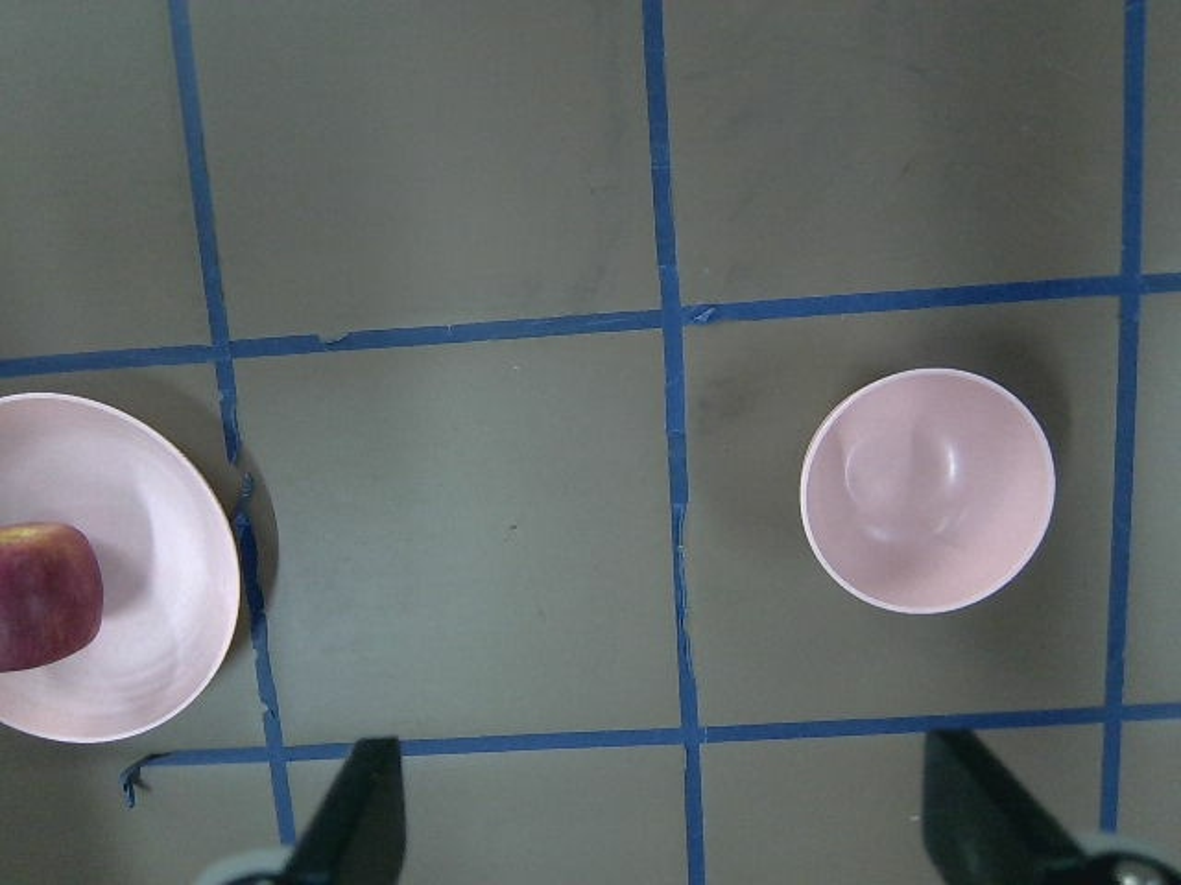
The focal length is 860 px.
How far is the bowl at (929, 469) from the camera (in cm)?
41.2
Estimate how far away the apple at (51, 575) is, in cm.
43.6
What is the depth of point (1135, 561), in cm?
45.8
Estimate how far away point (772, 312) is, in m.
0.443
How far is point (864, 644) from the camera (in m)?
0.472
